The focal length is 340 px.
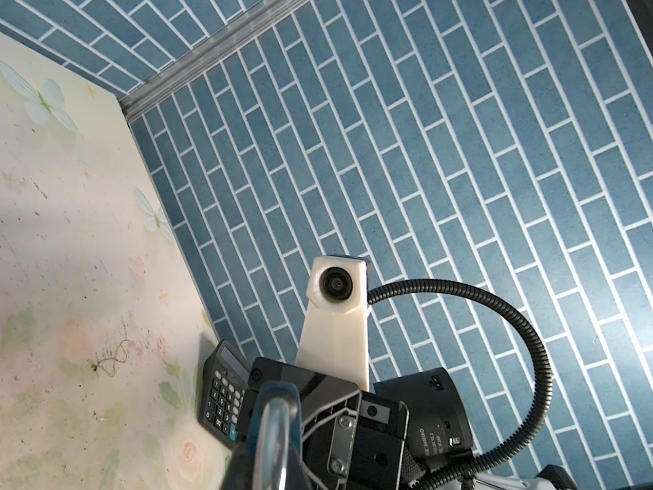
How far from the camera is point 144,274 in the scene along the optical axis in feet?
1.657

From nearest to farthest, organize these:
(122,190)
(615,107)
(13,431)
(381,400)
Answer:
(381,400) < (13,431) < (122,190) < (615,107)

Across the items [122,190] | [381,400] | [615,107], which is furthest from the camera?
[615,107]

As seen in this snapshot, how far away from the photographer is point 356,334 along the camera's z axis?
20.6cm

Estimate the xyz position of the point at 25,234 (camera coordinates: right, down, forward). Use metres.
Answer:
(-0.329, -0.011, 0.323)

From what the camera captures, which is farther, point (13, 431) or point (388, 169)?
point (388, 169)

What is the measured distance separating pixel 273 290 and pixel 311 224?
152mm

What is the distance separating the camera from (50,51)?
47.6 cm

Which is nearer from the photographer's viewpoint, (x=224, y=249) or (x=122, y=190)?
(x=122, y=190)

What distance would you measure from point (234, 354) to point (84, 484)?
0.333 metres

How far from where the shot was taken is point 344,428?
0.181 m

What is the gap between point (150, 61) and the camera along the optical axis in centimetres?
62.5

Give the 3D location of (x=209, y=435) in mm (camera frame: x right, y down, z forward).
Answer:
(-185, 281, 509)

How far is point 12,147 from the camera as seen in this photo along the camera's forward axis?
0.349m

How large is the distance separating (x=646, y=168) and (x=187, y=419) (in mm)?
808

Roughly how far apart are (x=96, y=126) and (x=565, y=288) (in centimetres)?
84.7

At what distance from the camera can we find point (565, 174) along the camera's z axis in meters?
0.670

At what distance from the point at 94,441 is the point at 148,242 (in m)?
0.312

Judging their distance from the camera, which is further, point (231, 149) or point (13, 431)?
point (231, 149)

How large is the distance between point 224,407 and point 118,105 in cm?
57.2

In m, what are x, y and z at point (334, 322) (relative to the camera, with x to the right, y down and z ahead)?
(0.003, 0.044, 0.206)

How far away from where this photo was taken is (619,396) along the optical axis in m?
0.692

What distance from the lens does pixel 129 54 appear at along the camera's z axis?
0.577 m
